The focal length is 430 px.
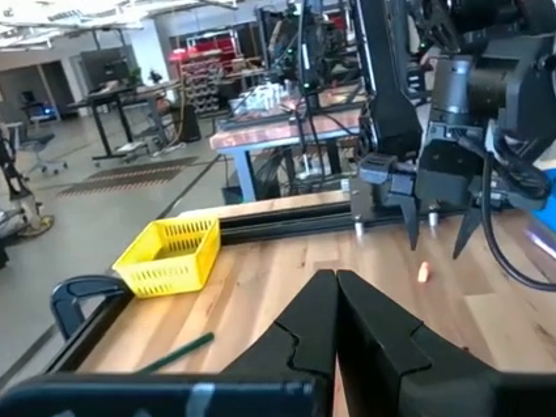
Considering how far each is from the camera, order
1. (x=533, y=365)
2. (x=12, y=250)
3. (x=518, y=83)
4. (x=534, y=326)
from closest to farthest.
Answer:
(x=518, y=83)
(x=533, y=365)
(x=534, y=326)
(x=12, y=250)

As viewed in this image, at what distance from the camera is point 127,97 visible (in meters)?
4.87

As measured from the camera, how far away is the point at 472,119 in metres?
0.34

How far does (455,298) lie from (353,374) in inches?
15.47

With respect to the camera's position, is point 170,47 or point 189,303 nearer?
point 189,303

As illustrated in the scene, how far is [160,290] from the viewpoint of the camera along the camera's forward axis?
0.56m

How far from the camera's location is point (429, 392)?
0.05 m

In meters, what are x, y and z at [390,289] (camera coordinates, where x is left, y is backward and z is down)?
(-0.128, -0.471, 0.092)

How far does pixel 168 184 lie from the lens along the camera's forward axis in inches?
168.54

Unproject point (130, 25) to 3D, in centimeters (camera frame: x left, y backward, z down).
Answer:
(156.5, -462.1, -194.6)

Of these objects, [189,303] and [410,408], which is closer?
[410,408]

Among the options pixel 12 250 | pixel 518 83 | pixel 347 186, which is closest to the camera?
pixel 518 83

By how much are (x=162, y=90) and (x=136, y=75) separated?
12.27 inches

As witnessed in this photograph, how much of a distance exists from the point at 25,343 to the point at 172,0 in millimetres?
3742

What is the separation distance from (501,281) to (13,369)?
2196 millimetres

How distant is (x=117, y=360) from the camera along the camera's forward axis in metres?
0.45

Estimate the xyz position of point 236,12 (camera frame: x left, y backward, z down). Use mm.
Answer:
(442, -4606, -2103)

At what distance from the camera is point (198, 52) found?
4.75 metres

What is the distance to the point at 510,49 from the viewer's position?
0.31 m

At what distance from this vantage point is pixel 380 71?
55.0 cm

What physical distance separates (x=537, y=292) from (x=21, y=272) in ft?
10.94

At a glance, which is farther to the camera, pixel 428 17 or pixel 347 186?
pixel 347 186

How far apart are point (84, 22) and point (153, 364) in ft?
16.39
